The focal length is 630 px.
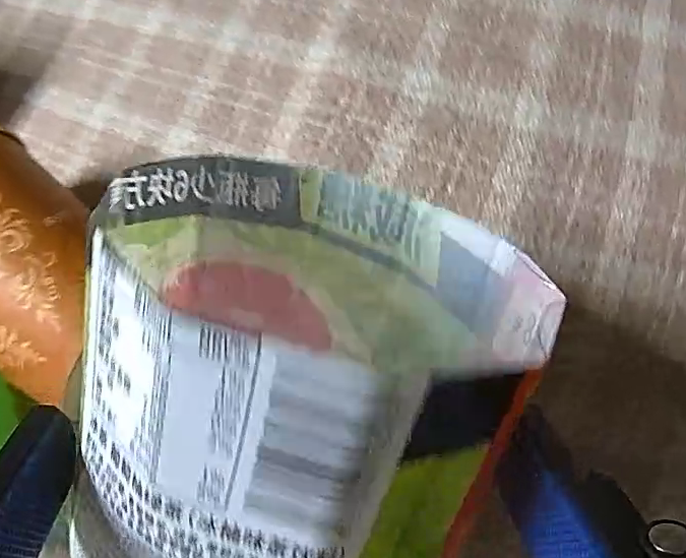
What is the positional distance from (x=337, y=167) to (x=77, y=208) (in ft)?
0.277

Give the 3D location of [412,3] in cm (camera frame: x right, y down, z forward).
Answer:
(2.7, -10.2, 21.7)

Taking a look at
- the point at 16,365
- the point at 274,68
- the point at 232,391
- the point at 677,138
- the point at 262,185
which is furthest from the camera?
the point at 274,68

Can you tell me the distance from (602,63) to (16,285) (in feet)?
0.659

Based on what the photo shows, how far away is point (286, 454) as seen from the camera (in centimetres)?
7.4

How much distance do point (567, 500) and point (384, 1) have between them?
192 millimetres

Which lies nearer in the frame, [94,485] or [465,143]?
[94,485]

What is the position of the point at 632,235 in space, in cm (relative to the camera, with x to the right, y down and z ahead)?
(9.1, -1.3, 18.2)

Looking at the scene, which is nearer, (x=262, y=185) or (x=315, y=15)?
(x=262, y=185)

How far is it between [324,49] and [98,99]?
95 millimetres

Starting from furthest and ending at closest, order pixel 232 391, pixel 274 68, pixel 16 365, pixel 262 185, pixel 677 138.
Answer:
pixel 274 68, pixel 677 138, pixel 16 365, pixel 262 185, pixel 232 391

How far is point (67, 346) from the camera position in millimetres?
153

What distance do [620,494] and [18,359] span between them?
0.488ft

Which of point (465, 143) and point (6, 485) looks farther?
point (465, 143)

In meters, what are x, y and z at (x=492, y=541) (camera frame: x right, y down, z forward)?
(0.044, 0.076, 0.167)

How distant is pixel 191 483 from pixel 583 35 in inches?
7.83

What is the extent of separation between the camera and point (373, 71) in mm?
212

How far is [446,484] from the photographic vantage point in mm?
86

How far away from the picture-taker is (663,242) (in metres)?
0.179

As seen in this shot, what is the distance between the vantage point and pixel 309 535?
0.079m

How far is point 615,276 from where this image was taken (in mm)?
180

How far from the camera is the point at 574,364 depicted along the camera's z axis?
6.90 inches

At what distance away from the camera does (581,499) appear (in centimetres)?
8.7
